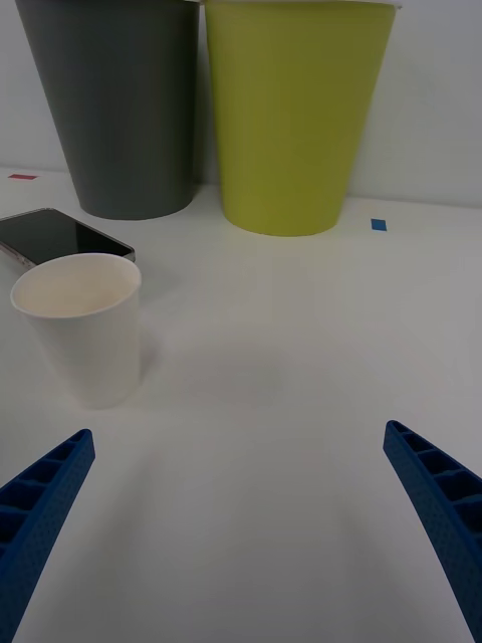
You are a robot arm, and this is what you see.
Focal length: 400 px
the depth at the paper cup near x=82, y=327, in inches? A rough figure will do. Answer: About 8in from the camera.
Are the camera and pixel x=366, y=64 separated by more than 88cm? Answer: Nope.
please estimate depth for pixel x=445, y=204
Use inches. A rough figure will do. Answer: Its depth is about 23in.
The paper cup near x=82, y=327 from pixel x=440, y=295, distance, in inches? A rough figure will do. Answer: It's about 13in.
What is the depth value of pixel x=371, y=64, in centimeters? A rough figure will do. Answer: Around 39cm.
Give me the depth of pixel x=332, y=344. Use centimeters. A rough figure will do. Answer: About 32cm from the camera.
